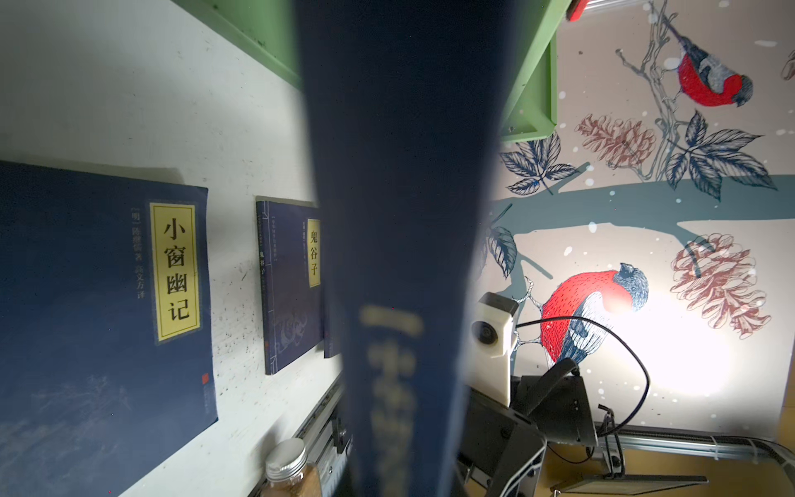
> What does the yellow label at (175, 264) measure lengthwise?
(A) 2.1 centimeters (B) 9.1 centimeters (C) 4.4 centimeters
(B)
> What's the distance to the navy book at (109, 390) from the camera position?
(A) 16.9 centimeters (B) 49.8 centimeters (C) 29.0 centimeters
(A)
